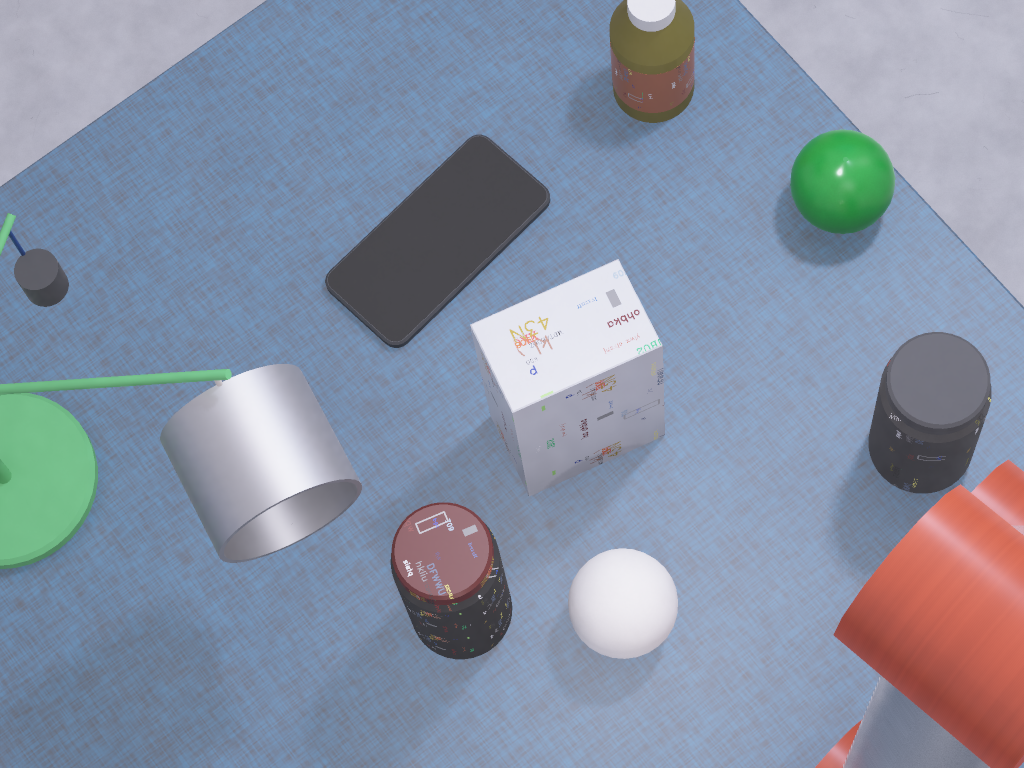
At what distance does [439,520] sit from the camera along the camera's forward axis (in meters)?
1.414

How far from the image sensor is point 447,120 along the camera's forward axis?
165.5cm

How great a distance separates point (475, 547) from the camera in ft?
4.617

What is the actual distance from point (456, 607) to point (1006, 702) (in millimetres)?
514

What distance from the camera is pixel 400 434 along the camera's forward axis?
1.581 m

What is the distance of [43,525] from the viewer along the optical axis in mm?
1561

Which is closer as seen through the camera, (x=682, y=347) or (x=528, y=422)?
(x=528, y=422)

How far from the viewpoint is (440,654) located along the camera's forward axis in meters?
1.521

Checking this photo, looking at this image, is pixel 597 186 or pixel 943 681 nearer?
pixel 943 681

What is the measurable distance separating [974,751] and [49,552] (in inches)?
29.72

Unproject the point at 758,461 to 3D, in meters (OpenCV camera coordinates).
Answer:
(0.155, 0.049, 1.559)

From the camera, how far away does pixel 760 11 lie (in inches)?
98.10

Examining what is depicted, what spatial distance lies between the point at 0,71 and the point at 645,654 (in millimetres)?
1268

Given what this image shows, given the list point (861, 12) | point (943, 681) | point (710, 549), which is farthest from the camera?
point (861, 12)

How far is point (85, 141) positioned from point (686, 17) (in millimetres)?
416

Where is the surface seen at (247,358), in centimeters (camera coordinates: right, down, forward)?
(-17.2, -1.7, 160.6)

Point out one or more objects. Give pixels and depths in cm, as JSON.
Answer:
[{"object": "ball", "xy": [623, 603], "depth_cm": 146.6}, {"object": "phone", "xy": [437, 240], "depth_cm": 161.7}]

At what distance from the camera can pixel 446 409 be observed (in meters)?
1.585
